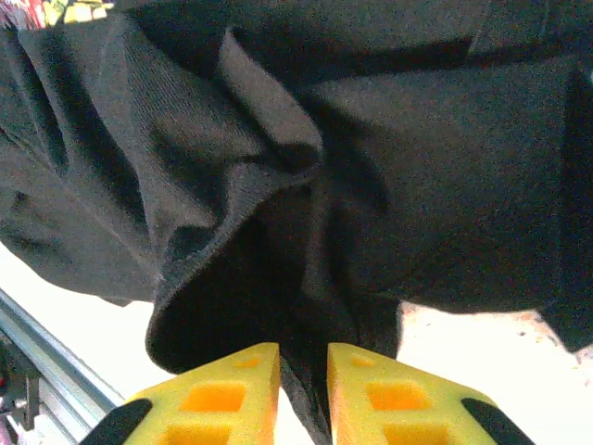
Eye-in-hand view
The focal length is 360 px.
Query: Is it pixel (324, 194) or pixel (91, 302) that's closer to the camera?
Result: Pixel (324, 194)
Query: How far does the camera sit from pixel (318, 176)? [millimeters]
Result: Approx. 90 millimeters
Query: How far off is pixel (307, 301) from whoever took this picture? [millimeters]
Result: Approx. 104 millimeters
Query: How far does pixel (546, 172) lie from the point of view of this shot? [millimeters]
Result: Approx. 76 millimeters
